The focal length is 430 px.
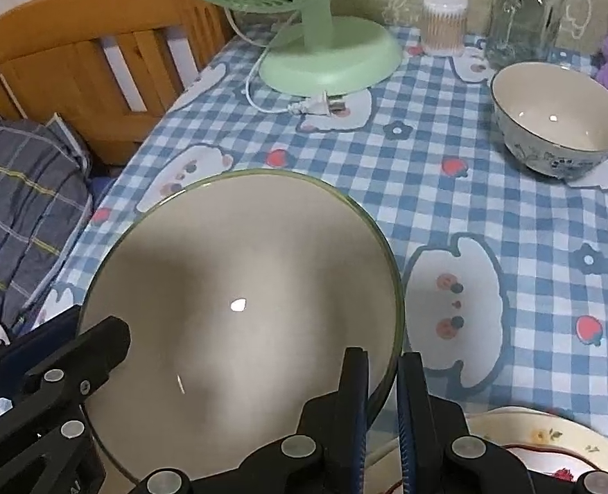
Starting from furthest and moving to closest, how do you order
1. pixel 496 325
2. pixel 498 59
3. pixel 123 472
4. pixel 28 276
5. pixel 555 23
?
pixel 28 276 > pixel 498 59 > pixel 555 23 > pixel 496 325 > pixel 123 472

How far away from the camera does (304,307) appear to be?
162mm

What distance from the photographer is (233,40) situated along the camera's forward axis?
566 millimetres

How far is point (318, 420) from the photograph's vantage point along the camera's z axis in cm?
8.8

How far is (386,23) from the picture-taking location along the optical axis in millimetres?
526

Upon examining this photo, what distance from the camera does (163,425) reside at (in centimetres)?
14.5

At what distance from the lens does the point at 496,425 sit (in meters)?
0.20

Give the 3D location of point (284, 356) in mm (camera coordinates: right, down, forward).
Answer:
(-8, 41, 158)

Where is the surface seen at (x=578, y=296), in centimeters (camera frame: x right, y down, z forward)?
(20.3, 3.7, 27.0)

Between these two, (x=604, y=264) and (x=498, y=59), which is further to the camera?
(x=498, y=59)

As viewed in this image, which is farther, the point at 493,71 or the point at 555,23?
the point at 493,71

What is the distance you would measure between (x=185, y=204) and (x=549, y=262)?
0.871ft

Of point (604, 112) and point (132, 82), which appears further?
point (132, 82)

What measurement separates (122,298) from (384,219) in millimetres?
226

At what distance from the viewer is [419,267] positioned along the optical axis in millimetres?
309

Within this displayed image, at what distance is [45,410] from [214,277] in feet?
0.31

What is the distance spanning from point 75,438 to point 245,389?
0.248 ft

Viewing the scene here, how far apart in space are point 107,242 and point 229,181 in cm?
24.8

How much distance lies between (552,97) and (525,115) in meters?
0.04

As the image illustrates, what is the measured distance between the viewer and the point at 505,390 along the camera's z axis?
0.24m

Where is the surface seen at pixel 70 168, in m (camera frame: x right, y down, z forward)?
(-0.526, -0.173, 0.838)

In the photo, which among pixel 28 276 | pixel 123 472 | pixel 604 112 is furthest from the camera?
pixel 28 276

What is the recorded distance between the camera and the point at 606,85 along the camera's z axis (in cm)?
37.8
